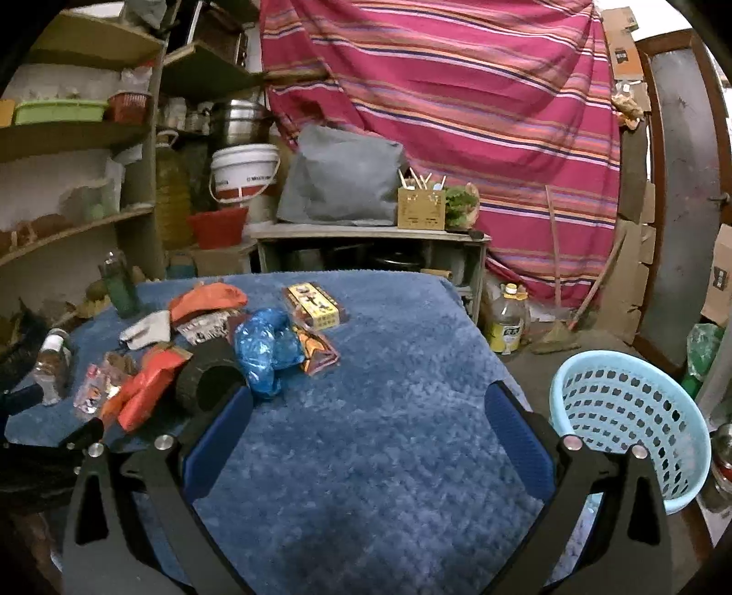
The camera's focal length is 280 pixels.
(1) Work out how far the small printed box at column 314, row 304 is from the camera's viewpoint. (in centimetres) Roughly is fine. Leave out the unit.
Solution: 39
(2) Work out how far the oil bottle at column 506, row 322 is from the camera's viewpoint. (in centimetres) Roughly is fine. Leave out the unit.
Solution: 107
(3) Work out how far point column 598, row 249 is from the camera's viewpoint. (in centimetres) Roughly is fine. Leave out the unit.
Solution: 114
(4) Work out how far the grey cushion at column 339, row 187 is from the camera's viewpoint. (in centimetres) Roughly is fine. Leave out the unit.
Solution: 88
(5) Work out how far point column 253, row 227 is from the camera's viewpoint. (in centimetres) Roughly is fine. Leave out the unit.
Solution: 100
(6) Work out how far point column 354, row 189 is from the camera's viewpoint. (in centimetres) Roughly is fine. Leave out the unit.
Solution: 86
